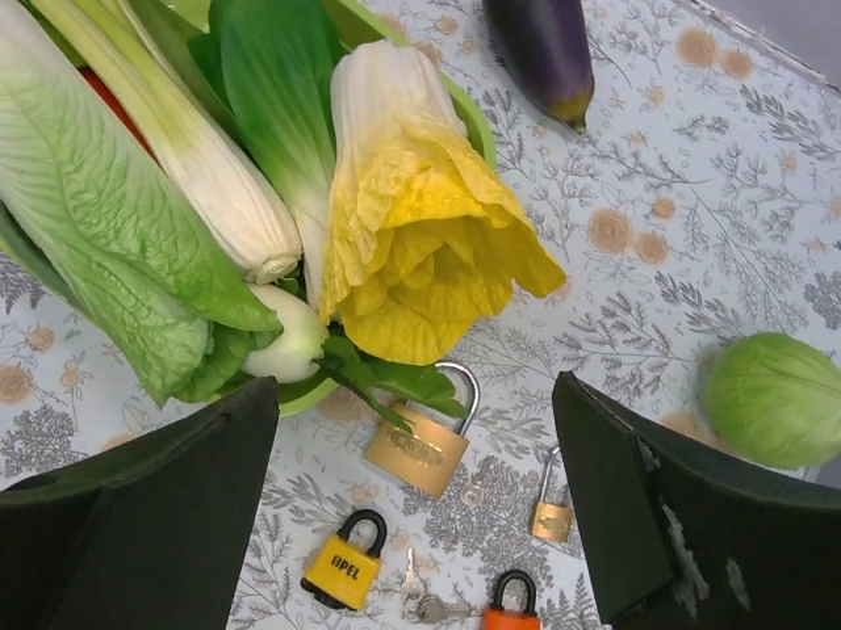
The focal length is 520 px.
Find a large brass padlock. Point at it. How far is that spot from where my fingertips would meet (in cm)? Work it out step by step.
Where the fingertips would meet: pixel (416, 387), depth ≈ 14.9 cm
Large brass padlock: pixel (418, 446), depth ≈ 39.2 cm
Ahead = object depth - fingertip depth = 39.2 - 14.9 = 24.3 cm
Right of the fingertips ≈ 0.0 cm
Down from the fingertips ≈ 7.7 cm
Total distance = sqrt(ahead^2 + right^2 + down^2) = sqrt(24.3^2 + 0.0^2 + 7.7^2) = 25.5 cm
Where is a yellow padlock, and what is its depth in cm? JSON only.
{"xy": [344, 565], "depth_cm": 36.8}
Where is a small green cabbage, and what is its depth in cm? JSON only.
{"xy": [775, 398], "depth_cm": 35.8}
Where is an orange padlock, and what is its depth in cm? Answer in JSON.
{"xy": [510, 608], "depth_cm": 39.8}
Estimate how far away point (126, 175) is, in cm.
28.3
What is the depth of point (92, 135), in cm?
28.4
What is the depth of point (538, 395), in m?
0.421
